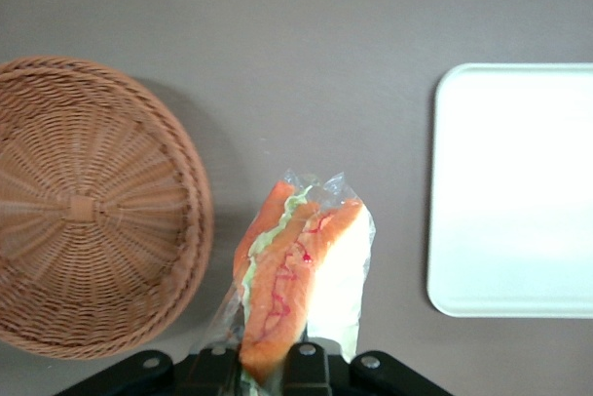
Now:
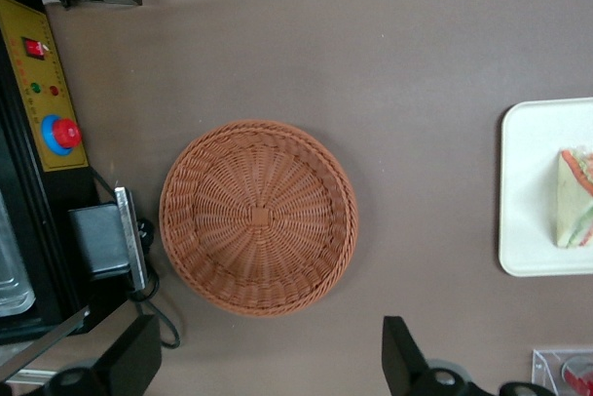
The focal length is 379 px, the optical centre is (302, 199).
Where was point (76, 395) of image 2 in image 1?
on the gripper
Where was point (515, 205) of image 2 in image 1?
[452, 214]
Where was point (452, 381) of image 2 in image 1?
on the gripper
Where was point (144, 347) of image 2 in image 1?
on the gripper
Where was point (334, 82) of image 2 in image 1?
[200, 18]
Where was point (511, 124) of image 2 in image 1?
[450, 97]
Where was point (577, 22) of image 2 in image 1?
out of view
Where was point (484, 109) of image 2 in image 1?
[413, 74]
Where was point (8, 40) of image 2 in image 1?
out of view
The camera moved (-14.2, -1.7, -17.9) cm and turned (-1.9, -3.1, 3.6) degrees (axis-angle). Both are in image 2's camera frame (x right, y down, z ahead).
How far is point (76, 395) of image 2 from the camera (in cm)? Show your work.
In image 1: it moves with the camera, so can't triangulate
Depth by eye: about 9.6 cm
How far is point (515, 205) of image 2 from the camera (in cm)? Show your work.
In image 1: (452, 214)
Lens distortion: small
Corrected for the turn = (452, 214) rotated by (1.9, 3.1, -3.6) degrees = (476, 191)
Parallax in x = 476 - 515 = -39 px
Pixels from centre = 476 - 302 = 174 px
Depth = (focal length * move right - pixels from centre * move ahead) / parallax = (379 * (-14.2) - 174 * (-17.9)) / (-39) = (-5381.8 - (-3114.6)) / (-39) = -2267.2 / (-39) = 58.1 cm
